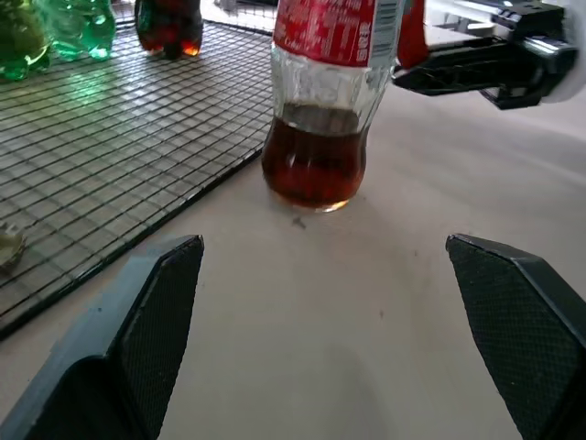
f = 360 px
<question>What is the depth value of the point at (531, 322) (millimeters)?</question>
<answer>The camera is 68 mm from the point at (531, 322).</answer>
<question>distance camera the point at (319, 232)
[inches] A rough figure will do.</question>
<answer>7 in from the camera.</answer>
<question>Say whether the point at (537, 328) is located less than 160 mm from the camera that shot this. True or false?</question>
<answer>True</answer>
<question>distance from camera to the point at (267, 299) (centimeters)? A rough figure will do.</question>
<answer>It's about 15 cm away.</answer>
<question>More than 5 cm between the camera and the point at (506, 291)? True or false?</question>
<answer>True</answer>
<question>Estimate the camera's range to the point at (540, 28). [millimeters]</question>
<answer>Somewhere near 222 mm.</answer>
